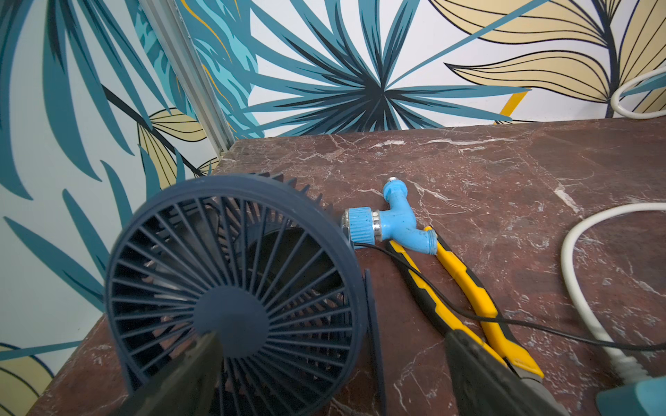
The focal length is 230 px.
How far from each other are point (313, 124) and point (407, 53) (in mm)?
189

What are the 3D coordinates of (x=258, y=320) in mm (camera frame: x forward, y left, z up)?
(114, 36, -52)

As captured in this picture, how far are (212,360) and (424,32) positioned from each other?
16.34 inches

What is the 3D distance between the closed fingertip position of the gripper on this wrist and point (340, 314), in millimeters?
20

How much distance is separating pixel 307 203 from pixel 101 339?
0.843ft

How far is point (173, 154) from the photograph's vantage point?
1.254 feet

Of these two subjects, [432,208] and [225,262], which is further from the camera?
[432,208]

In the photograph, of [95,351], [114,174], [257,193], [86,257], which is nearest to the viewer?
[257,193]

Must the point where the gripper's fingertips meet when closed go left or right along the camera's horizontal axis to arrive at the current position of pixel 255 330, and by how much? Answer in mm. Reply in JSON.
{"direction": "left", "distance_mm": 37}

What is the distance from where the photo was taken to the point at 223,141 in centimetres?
46.7

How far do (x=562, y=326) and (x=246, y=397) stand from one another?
8.78 inches

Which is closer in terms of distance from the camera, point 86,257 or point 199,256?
point 199,256

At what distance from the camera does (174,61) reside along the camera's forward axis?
14.59 inches

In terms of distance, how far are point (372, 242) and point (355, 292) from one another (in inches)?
4.78

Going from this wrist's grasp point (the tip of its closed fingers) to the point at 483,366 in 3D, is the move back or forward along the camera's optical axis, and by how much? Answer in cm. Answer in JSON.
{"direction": "back", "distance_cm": 2.2}

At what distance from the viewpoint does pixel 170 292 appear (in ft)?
0.373

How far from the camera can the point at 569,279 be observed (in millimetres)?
187

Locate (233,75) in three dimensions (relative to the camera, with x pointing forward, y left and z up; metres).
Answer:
(0.402, 0.169, 0.213)

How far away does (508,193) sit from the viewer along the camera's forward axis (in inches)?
10.53

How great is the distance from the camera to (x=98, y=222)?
0.902ft

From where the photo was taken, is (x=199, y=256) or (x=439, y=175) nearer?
(x=199, y=256)

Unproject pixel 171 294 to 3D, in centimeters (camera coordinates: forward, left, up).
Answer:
(11.4, 7.8, -4.0)

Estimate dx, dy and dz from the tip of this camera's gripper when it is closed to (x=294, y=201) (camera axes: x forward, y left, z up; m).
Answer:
(0.008, 0.017, 0.053)

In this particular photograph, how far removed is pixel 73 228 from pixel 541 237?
1.585 ft

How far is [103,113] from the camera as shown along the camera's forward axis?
282 mm

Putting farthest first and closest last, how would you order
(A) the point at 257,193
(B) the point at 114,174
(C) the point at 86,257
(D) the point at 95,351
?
1. (B) the point at 114,174
2. (C) the point at 86,257
3. (D) the point at 95,351
4. (A) the point at 257,193

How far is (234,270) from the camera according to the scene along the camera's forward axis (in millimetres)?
108
